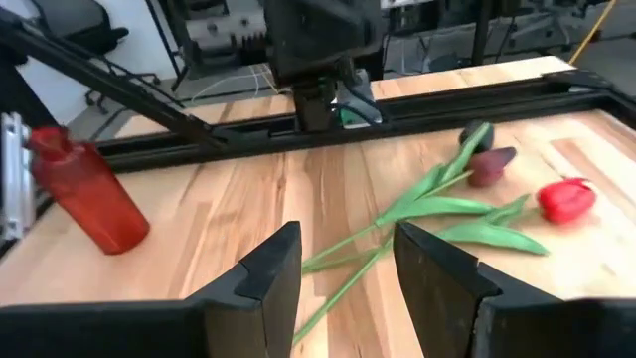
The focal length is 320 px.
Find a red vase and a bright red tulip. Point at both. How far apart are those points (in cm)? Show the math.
Red vase: pixel (85, 189), depth ~ 29.1 cm
Bright red tulip: pixel (566, 199), depth ~ 27.5 cm
Offset across the image ~ 42.7 cm
Depth offset = 29.1 - 27.5 = 1.6 cm
Straight-line distance = sqrt(offset across the image**2 + depth offset**2) = sqrt(42.7**2 + 1.6**2) = 42.7 cm
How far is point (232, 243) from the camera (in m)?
0.325
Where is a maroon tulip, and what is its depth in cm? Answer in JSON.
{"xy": [493, 163], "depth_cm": 31.8}
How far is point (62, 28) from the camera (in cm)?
250.5
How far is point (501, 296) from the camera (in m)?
0.060
